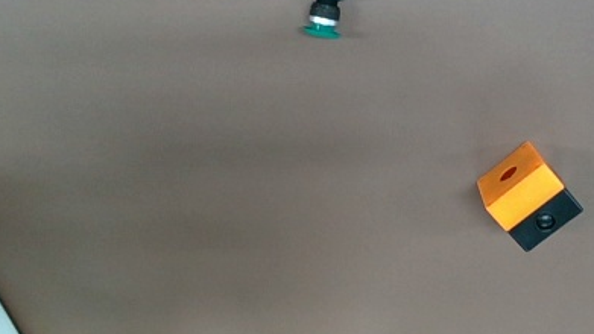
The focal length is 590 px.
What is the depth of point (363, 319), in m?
0.700
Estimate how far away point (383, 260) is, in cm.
67.4
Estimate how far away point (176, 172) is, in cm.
64.5
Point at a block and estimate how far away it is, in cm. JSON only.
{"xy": [529, 201], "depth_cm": 56.2}
